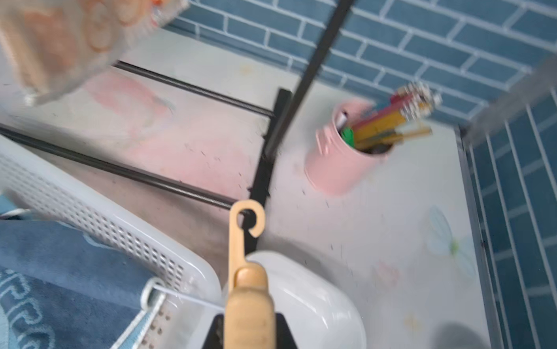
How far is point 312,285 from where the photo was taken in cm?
34.0

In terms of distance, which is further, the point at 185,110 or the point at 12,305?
the point at 185,110

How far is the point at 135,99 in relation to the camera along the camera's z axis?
441mm

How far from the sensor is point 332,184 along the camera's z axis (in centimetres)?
42.7

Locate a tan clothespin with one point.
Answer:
(246,296)

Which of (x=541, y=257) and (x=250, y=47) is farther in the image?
(x=250, y=47)

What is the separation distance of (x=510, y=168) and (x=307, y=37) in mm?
446

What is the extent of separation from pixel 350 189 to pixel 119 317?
13.95 inches

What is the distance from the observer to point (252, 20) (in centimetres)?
54.6

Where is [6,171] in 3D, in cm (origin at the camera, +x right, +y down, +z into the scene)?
(-32.5, -0.3, 27.7)

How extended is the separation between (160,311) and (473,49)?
2.052ft

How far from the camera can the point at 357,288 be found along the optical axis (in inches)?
15.91

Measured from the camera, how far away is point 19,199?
1.020 feet

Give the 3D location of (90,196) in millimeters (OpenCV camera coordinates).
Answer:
(-200, 22, 257)

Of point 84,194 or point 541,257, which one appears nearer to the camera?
point 84,194

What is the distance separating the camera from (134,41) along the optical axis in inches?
11.72

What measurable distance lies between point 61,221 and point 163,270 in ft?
0.452

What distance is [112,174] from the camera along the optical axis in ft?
1.216
